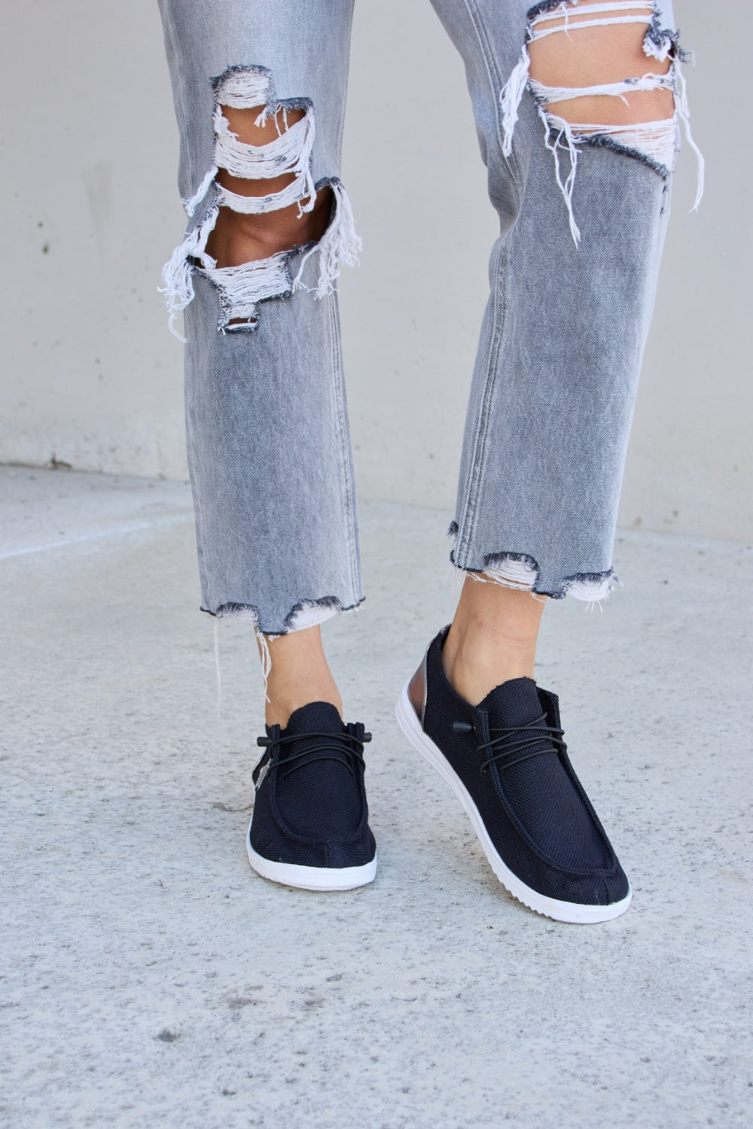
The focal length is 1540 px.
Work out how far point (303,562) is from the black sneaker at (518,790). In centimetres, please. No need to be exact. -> 23 cm.
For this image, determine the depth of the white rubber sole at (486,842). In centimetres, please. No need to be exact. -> 108 cm.
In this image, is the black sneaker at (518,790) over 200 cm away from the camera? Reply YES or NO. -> NO.
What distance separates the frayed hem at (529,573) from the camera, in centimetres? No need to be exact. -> 106 cm.
